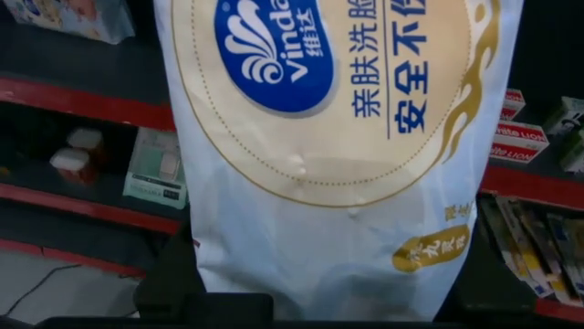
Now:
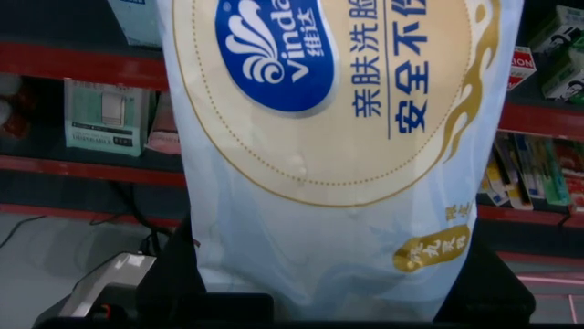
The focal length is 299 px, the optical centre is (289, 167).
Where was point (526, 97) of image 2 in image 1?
[544, 169]
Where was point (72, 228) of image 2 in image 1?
[100, 281]
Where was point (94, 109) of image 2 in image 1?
[154, 164]
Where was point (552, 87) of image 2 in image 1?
[569, 162]
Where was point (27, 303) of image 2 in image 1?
out of view
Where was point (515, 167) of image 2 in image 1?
[555, 257]
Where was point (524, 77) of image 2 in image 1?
[539, 150]
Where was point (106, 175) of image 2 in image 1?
[150, 224]
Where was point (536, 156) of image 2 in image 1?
[578, 248]
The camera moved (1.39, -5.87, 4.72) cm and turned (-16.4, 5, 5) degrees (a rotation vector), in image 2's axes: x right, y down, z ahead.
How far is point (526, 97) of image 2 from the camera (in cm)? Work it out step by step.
Same point in image 1: (544, 169)
Lens distortion: small
Corrected for the turn = (544, 169) rotated by (16.4, -5, -5) degrees = (508, 63)
Shift in y = 63 - 97 = -34 px
Pixels from centre = 63 - 167 = -104 px
Depth = (focal length * move down - pixels from centre * move ahead) / shift = (299 * (-5.87) - (-104) * 4.72) / (-34) = (-1755.13 - (-490.88)) / (-34) = -1264.25 / (-34) = 37.2 cm
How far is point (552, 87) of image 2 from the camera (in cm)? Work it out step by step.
Same point in image 1: (569, 162)
Lens distortion: small
Corrected for the turn = (569, 162) rotated by (16.4, -5, -5) degrees = (532, 54)
Shift in y = 54 - 87 = -33 px
Pixels from centre = 54 - 167 = -113 px
Depth = (focal length * move down - pixels from centre * move ahead) / shift = (299 * (-5.87) - (-113) * 4.72) / (-33) = (-1755.13 - (-533.36)) / (-33) = -1221.77 / (-33) = 37.0 cm
